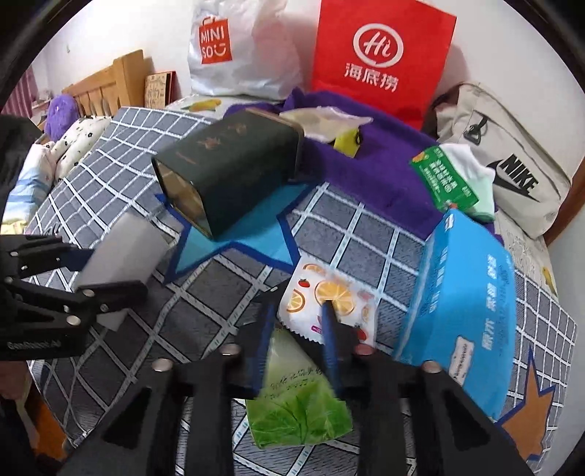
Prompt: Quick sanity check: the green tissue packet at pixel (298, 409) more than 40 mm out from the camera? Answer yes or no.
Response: Yes.

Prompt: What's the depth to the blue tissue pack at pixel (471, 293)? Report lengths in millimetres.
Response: 111 mm.

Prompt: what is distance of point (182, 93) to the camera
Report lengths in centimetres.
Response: 58.4 cm.

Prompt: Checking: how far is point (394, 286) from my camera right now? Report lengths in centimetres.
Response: 17.5 cm.

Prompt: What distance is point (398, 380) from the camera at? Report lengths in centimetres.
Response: 6.0 cm.

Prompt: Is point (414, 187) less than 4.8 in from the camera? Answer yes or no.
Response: No.

